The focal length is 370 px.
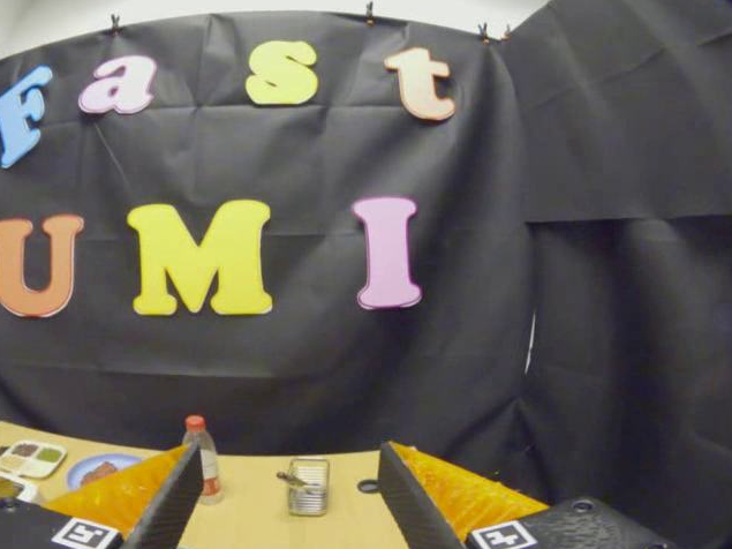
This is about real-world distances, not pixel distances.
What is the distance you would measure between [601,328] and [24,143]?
1.611 m

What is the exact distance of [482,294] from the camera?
3.154 feet

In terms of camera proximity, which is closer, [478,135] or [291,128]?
[291,128]

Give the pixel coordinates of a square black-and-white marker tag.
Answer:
(502, 539)

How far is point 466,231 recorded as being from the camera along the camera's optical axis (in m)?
0.957

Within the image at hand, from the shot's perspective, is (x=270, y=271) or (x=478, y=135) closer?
(x=270, y=271)

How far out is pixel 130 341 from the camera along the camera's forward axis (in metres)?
0.774

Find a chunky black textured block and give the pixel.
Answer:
(589,547)

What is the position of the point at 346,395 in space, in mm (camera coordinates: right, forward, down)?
(-43, 929, 361)

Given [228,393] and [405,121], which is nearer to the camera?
[228,393]

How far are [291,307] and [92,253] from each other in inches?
21.15

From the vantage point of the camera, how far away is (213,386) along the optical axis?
831 millimetres

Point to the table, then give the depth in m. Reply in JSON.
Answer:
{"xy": [266, 541], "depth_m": 0.452}

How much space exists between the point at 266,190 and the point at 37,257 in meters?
0.662

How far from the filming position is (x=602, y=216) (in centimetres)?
70.5

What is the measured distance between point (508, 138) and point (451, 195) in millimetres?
284

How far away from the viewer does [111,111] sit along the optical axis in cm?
73.2

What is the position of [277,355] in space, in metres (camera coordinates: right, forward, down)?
(-0.214, 0.875, 0.230)

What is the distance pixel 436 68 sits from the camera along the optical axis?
92.7cm

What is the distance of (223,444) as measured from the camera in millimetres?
835
